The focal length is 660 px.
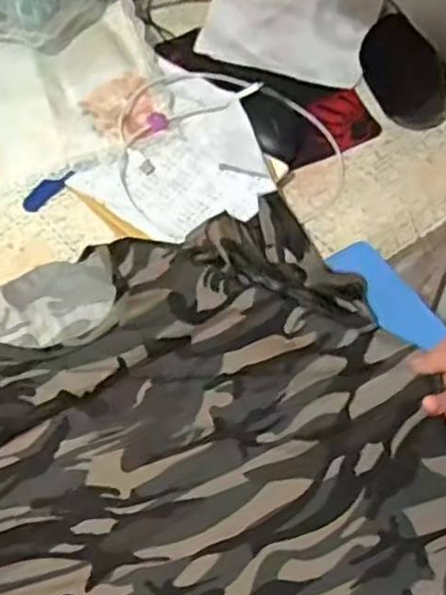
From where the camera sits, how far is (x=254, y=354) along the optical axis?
65.6 centimetres

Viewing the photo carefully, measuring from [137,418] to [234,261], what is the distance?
0.205 metres

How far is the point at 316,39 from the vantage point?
94.9 cm

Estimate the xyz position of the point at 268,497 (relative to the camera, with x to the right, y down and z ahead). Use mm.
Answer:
(41, 180, 573)

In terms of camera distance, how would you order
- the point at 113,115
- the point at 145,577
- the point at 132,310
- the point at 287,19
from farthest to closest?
the point at 287,19
the point at 113,115
the point at 132,310
the point at 145,577

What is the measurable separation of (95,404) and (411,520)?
0.316m

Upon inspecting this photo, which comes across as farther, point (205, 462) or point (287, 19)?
point (287, 19)

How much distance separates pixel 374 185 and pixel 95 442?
1.471 ft

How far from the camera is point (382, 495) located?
56.7cm

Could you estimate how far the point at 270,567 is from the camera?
540 mm

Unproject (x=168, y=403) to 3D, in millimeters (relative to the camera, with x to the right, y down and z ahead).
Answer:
(-53, 103, 633)

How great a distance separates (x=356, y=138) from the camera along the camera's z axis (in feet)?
2.832

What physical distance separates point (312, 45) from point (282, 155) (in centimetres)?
19.1

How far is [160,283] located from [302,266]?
0.497 feet

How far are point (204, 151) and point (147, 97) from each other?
0.094 m

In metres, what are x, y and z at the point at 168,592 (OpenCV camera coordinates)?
(-0.047, 0.252, 0.528)

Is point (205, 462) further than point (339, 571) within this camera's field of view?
Yes

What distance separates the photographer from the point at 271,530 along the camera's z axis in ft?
1.822

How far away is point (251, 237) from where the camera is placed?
0.764m

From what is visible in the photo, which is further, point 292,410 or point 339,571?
point 292,410

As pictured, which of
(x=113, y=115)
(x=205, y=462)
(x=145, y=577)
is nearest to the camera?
(x=145, y=577)

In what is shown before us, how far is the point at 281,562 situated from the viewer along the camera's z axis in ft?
1.784

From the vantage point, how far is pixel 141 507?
0.578 meters
